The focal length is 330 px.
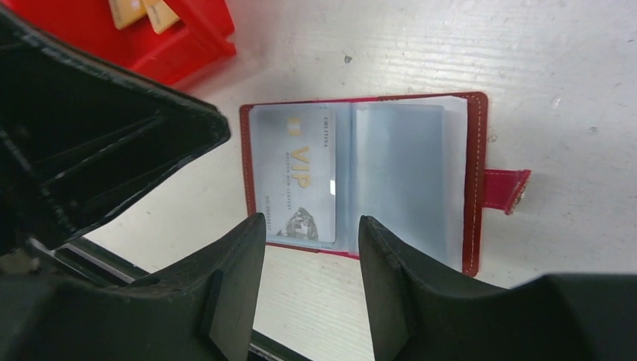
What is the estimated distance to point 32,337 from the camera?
0.031 metres

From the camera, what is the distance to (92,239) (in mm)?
359

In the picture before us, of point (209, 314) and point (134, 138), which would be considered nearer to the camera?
point (209, 314)

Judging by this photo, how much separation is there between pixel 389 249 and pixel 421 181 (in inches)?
4.25

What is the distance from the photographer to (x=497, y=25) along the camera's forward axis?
16.6 centimetres

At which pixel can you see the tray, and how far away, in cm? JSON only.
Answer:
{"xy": [179, 36], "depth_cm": 19.8}

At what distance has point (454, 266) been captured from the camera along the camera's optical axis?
197mm

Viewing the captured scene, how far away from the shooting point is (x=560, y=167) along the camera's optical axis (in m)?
0.166

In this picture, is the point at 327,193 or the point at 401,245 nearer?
the point at 401,245

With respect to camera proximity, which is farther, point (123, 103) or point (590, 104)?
point (590, 104)

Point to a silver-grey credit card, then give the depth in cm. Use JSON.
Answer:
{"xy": [298, 177], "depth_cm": 22.5}

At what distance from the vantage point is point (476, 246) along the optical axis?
190 mm

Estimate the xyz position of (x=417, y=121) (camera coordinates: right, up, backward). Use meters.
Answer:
(0.057, 0.034, -0.191)

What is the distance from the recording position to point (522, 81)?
0.545ft

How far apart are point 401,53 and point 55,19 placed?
23.8 centimetres

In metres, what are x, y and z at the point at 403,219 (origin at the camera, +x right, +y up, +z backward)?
(0.053, -0.024, -0.206)

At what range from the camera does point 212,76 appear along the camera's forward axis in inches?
9.75

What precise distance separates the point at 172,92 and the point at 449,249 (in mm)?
170

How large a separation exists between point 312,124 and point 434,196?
0.087m
